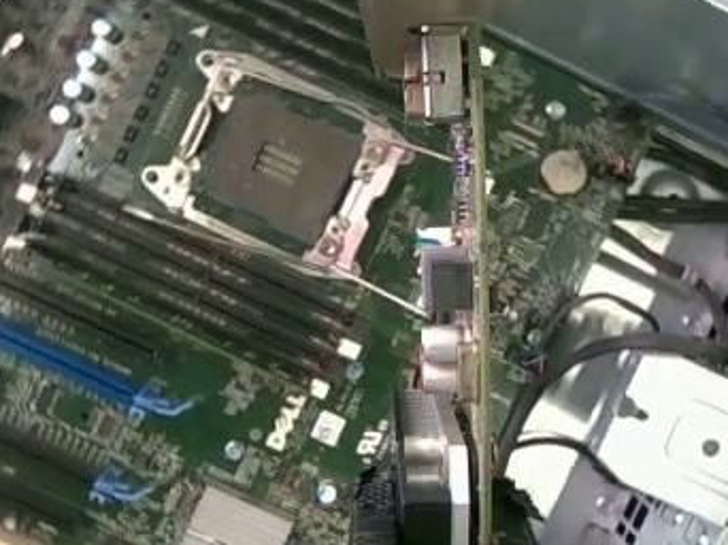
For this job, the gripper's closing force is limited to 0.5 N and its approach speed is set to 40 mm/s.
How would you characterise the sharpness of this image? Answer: Somewhat soft and blurry.
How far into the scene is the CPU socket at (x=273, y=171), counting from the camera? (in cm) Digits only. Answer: 36.4
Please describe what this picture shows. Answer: The picture shows the inside of a computer, with a green Dell motherboard bearing a processor socket and memory slots, a circuit board seen edge-on in the foreground, and black cables beside metal parts on the right.
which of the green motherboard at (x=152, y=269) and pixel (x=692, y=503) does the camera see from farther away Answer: green motherboard at (x=152, y=269)
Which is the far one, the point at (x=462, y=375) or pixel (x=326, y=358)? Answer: pixel (x=326, y=358)
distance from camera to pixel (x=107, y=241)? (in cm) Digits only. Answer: 36.5
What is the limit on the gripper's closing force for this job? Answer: 0.5 N.
